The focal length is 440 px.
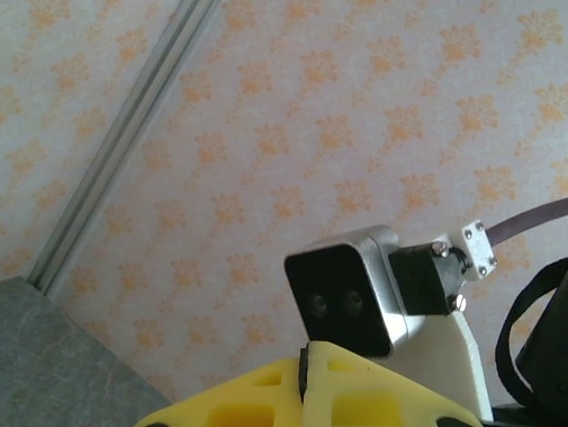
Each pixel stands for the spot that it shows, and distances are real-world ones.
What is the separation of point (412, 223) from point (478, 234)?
45.6 cm

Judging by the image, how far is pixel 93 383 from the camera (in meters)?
0.619

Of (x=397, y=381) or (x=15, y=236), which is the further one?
(x=15, y=236)

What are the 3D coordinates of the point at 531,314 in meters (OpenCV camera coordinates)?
(0.326, 0.134, 0.571)

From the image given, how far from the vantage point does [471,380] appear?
0.476 ft

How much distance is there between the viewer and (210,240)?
2.237 feet

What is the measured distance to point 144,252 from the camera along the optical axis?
714 millimetres

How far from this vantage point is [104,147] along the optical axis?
67.7 centimetres

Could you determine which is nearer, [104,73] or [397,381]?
[397,381]

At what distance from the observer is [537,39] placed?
1.753 feet

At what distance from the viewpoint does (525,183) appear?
21.96 inches

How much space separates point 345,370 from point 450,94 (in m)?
0.563

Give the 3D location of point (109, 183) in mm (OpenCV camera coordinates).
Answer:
(-274, -48, 702)

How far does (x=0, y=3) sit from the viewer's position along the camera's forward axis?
1.375ft

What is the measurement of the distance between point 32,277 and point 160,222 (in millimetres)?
237

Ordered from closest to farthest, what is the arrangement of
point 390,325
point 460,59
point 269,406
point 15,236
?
point 269,406
point 390,325
point 460,59
point 15,236

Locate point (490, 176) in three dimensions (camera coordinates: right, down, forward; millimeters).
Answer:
(271, -49, 568)

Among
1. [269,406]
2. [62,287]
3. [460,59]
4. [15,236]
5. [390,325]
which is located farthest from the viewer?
[62,287]

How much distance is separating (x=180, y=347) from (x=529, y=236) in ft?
1.769

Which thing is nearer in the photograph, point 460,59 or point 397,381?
point 397,381

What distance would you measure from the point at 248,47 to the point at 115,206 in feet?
1.073

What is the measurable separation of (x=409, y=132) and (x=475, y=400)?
0.489 metres

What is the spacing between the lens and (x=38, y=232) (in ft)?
2.259
